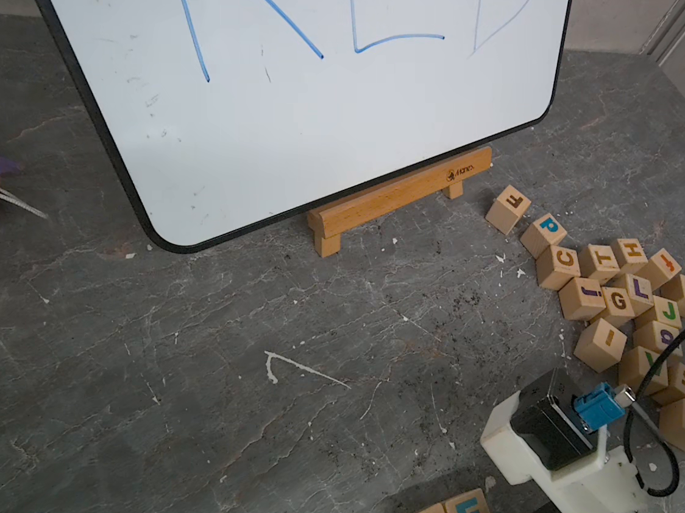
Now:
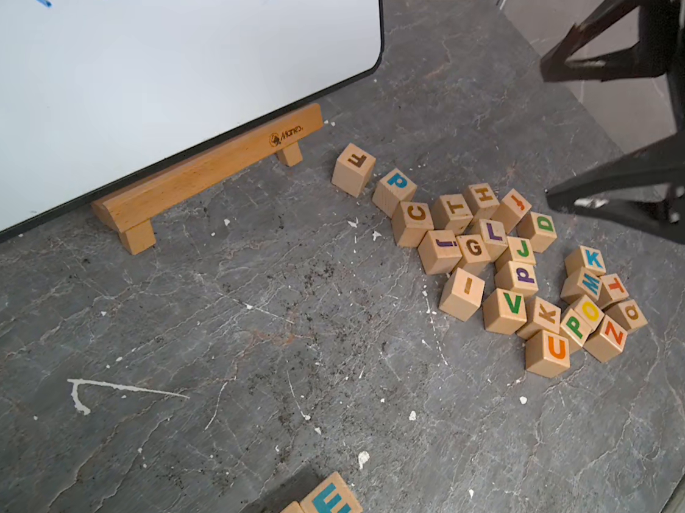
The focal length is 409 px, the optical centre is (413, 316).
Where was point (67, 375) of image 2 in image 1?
[265, 348]
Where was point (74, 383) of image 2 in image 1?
[268, 355]
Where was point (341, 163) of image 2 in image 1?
[499, 202]
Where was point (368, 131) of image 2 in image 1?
[522, 175]
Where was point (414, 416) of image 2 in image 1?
hidden
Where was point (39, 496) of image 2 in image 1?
[235, 442]
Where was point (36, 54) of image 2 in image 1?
[305, 93]
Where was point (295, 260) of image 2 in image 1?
[447, 284]
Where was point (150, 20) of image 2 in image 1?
[384, 70]
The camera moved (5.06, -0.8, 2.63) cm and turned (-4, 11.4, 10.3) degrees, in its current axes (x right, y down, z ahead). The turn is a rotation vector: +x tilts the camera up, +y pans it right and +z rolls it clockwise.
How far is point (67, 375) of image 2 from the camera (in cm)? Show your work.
Match in image 1: (265, 348)
Lens distortion: small
Without the rotation = (265, 348) rotated by (4, -11.4, -10.3) degrees = (173, 357)
Disparity in x = 173 - 67 = 106 px
Pixels from centre = 173 - 413 = -240 px
Depth = (focal length * move right - pixels from centre * move ahead) / disparity = (409 * 5.06 - (-240) * 2.63) / 106 = (2069.54 - (-631.2)) / 106 = 2700.74 / 106 = 25.5 cm
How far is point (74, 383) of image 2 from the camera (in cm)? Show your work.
Match in image 1: (268, 355)
Lens distortion: small
Without the rotation = (268, 355) rotated by (4, -11.4, -10.3) degrees = (178, 364)
Disparity in x = 178 - 74 = 104 px
Pixels from centre = 178 - 413 = -235 px
Depth = (focal length * move right - pixels from centre * move ahead) / disparity = (409 * 5.06 - (-235) * 2.63) / 104 = (2069.54 - (-618.05)) / 104 = 2687.59 / 104 = 25.8 cm
